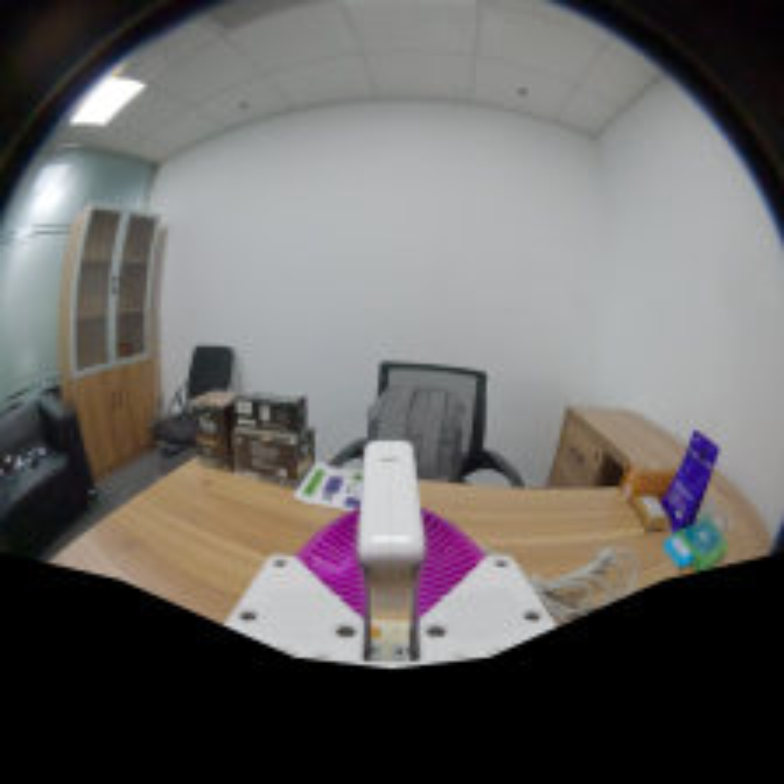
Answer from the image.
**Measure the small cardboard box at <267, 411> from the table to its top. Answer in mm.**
164

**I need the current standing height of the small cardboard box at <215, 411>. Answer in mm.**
145

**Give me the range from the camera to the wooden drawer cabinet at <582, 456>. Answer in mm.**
1021

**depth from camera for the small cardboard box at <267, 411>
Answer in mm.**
511

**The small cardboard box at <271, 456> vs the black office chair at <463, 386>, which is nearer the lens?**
small cardboard box

